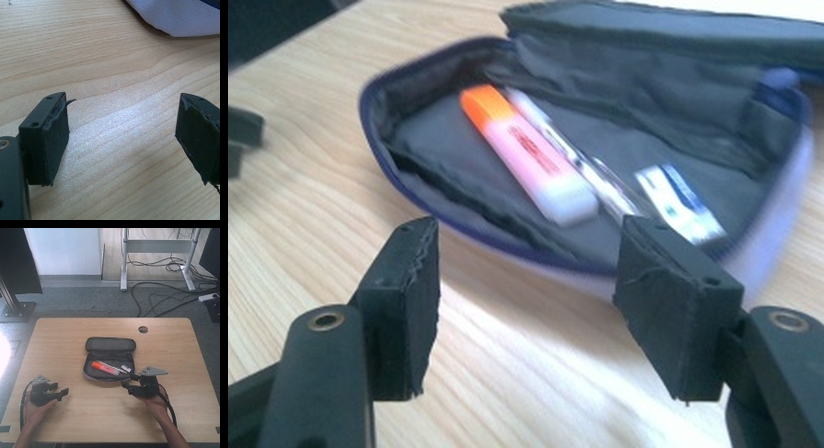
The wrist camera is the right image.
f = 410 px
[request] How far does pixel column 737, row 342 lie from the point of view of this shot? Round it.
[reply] Pixel column 737, row 342 sits about 7 centimetres away.
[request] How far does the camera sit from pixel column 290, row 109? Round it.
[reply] About 32 centimetres.
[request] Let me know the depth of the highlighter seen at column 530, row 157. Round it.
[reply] Depth: 20 centimetres.
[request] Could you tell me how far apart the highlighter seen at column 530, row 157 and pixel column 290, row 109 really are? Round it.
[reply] Straight line: 24 centimetres.
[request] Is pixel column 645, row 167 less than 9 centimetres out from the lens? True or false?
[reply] False.
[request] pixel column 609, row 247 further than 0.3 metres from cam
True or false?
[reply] False.
